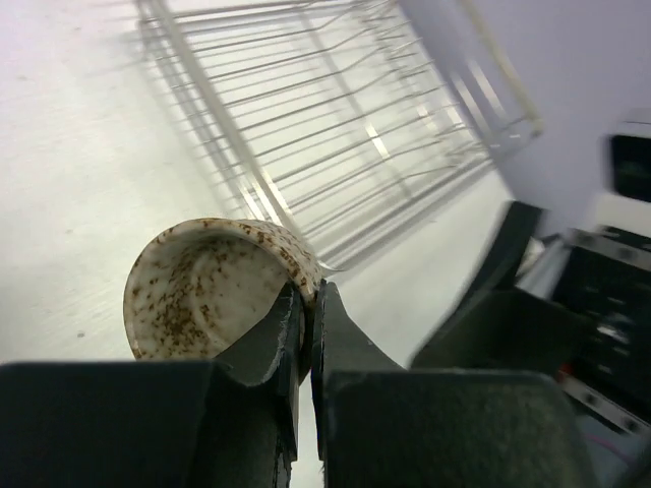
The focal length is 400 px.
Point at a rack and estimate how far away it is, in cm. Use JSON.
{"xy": [336, 136], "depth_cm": 47.7}
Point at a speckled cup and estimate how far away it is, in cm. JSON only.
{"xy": [209, 279], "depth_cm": 16.7}
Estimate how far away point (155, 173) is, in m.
0.359
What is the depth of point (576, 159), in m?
0.587
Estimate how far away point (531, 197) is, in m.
0.659
